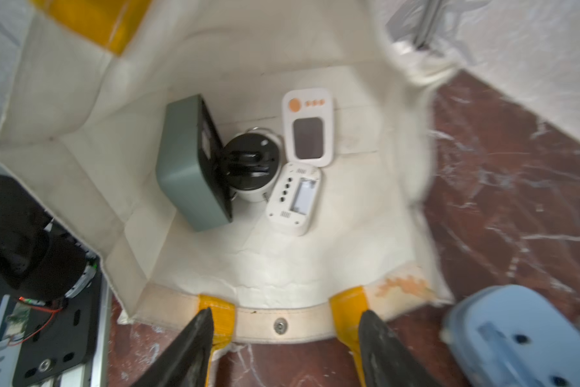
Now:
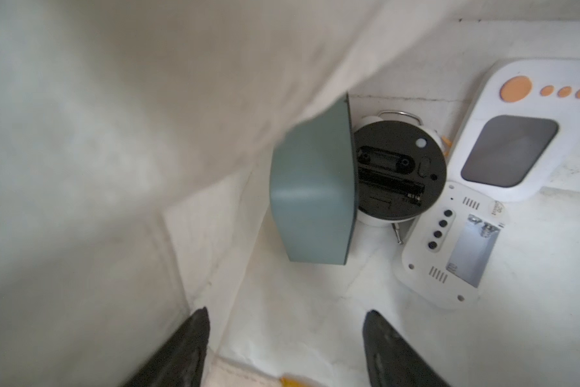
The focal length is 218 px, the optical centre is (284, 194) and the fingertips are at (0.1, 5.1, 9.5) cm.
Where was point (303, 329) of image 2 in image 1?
[212, 269]
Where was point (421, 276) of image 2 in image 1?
[276, 218]
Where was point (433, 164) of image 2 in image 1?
[271, 152]
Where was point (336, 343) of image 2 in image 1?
[237, 275]
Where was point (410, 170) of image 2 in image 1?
[260, 158]
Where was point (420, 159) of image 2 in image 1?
[264, 151]
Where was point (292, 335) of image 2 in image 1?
[205, 272]
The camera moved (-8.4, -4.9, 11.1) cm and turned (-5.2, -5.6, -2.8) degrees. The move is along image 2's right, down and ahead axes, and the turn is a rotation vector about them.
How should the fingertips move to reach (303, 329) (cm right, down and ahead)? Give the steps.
Match in image 1: (212, 269)
Lens distortion: small
Without the rotation = (212, 269) rotated by (5.2, 5.6, 2.8) degrees = (234, 243)
Shift in y = 243 - 329 = -86 px
Pixels from centre = 243 - 194 = 49 px
Depth = (focal length * move down - pixels from centre * move ahead) / shift = (218 * (-4.9) - 49 * 11.1) / (-86) = (-1068.2 - 543.9) / (-86) = -1612.1 / (-86) = 18.7 cm
Right of the camera: about 1.6 cm
Down from the camera: about 10.8 cm
Offset = (right, down, depth) - fingertips = (1.6, 10.8, 18.7) - (0.1, 5.1, 9.5) = (1.5, 5.7, 9.2) cm
Between the fingers? no
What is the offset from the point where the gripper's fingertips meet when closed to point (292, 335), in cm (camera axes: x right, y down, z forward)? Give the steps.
Match in image 1: (205, 272)
Lens distortion: small
Without the rotation = (205, 272) rotated by (5.2, 5.6, 2.8) degrees = (227, 245)
Shift in y = 245 - 335 = -90 px
Pixels from centre = 245 - 194 = 51 px
Depth = (focal length * move down - pixels from centre * move ahead) / shift = (218 * (-4.9) - 51 * 11.1) / (-90) = (-1068.2 - 566.1) / (-90) = -1634.3 / (-90) = 18.2 cm
Right of the camera: about 0.7 cm
Down from the camera: about 11.0 cm
Offset = (right, down, depth) - fingertips = (0.7, 11.0, 18.2) - (0.1, 5.1, 9.5) = (0.6, 5.9, 8.7) cm
Between the fingers? no
